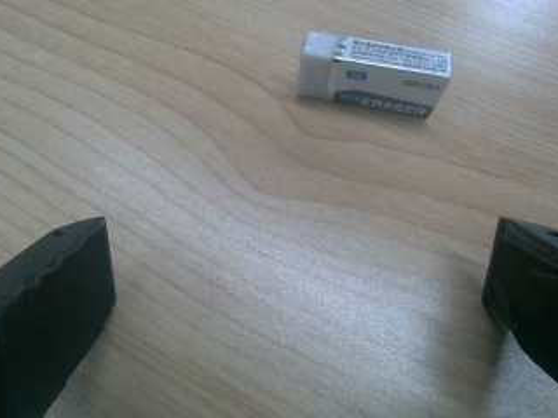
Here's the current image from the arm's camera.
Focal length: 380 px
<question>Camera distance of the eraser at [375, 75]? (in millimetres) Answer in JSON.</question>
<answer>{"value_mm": 112}</answer>
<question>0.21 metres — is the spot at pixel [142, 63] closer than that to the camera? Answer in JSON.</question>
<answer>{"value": true}</answer>
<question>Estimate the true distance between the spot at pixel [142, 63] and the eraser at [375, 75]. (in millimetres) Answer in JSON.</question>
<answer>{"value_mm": 80}</answer>
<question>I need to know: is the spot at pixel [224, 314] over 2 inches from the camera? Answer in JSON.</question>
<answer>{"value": true}</answer>
